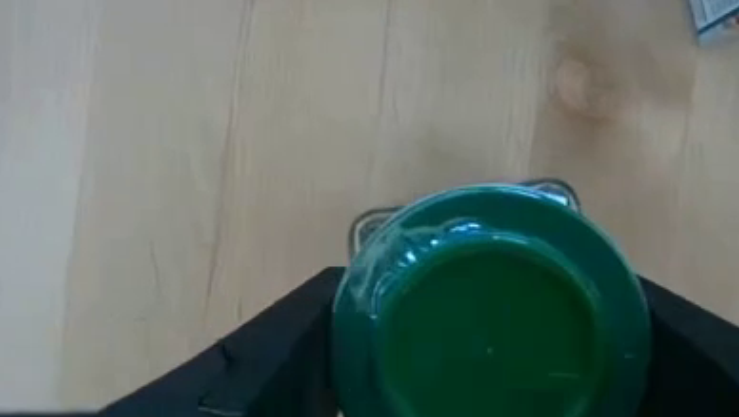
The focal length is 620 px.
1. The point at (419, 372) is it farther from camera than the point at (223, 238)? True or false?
false
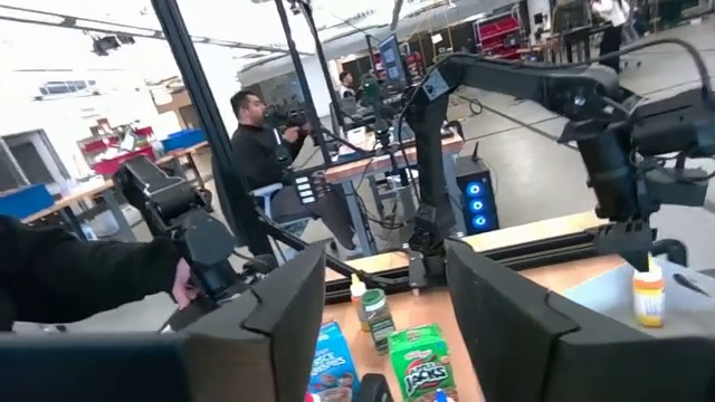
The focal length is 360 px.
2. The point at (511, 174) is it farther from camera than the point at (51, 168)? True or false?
false
